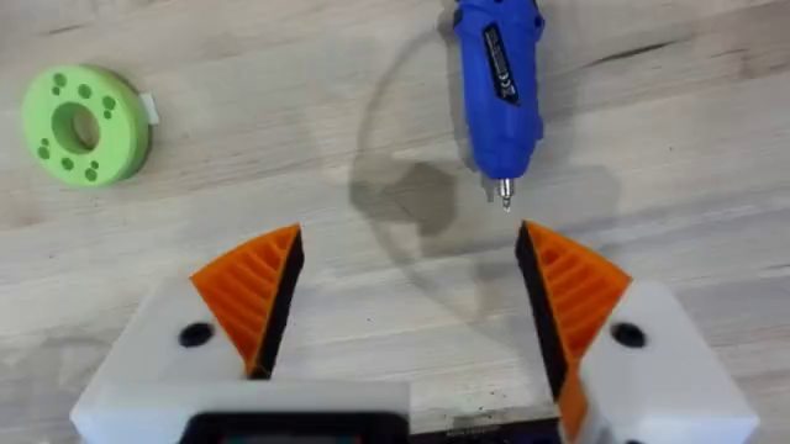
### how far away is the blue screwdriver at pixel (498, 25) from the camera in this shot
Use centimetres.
27.0 cm

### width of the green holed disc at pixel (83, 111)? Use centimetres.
9.0 cm

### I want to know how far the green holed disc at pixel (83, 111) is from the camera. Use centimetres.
34.4 cm

